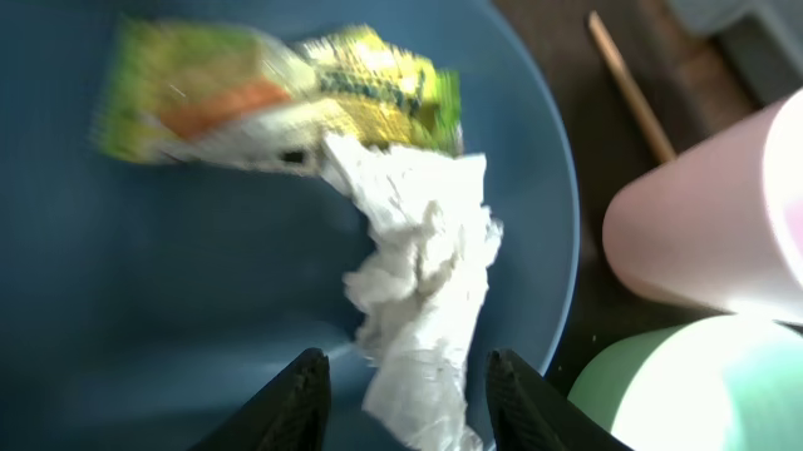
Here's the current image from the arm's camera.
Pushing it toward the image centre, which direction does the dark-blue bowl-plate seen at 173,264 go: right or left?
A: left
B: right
B
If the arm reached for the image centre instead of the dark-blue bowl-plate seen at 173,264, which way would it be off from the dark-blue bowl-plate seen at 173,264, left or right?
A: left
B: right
B
